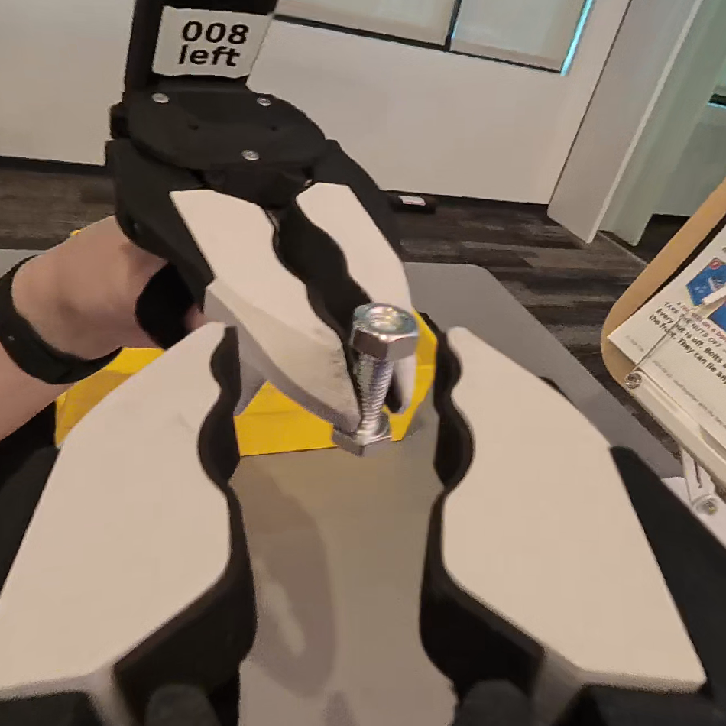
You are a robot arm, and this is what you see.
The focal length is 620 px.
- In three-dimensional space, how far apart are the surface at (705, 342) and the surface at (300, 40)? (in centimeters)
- 273.5 cm
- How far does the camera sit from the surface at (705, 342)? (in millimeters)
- 435 mm
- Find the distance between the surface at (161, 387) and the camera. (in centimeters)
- 10.5 cm
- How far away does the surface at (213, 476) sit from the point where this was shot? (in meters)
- 0.092 m
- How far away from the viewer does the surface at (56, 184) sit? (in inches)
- 100.5 in
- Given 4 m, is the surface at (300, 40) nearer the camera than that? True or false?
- true
